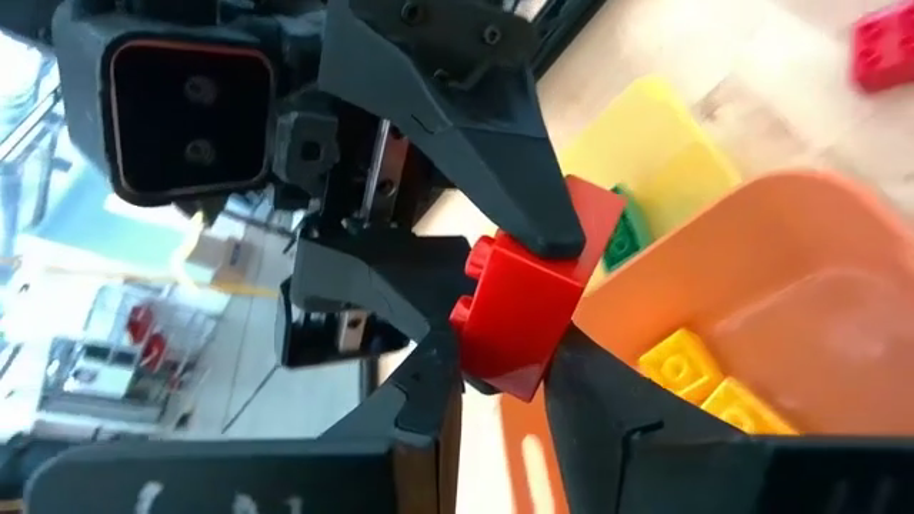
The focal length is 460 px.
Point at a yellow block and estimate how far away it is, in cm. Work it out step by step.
Position in the image: (677, 364)
Endpoints: (659, 344), (709, 394)
Apparent size = sqrt((709 - 659)^2 + (394 - 344)^2) = 71 px
Physical size ≈ 3.5 cm
Depth = focal length * physical size / apparent size = 460 * 3.5 / 71 = 22.7 cm
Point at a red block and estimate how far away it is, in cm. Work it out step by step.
Position in the image: (509, 320)
Endpoints: (472, 250), (577, 301)
Apparent size = sqrt((577 - 472)^2 + (301 - 250)^2) = 117 px
Physical size ≈ 2.3 cm
Depth = focal length * physical size / apparent size = 460 * 2.3 / 117 = 9.0 cm
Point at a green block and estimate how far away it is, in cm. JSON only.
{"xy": [630, 240], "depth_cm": 30.8}
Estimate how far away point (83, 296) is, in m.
3.79
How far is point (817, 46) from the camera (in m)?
0.26
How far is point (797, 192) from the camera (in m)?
0.19
